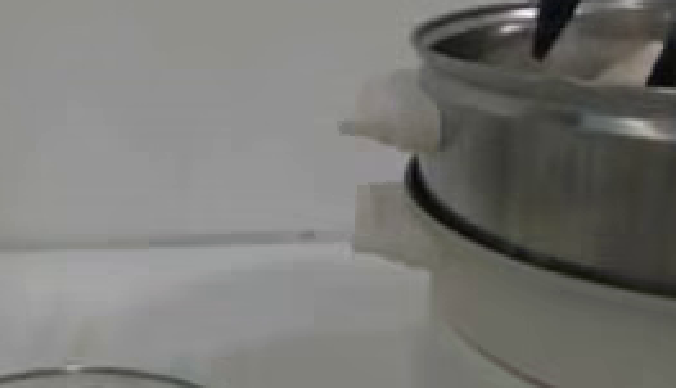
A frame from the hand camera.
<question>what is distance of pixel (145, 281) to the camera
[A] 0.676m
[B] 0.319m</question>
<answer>A</answer>
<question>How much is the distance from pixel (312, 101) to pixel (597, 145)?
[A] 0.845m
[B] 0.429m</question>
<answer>B</answer>
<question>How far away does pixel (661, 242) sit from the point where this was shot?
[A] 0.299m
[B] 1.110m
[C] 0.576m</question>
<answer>A</answer>
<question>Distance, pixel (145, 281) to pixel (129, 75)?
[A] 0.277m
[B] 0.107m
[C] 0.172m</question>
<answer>C</answer>
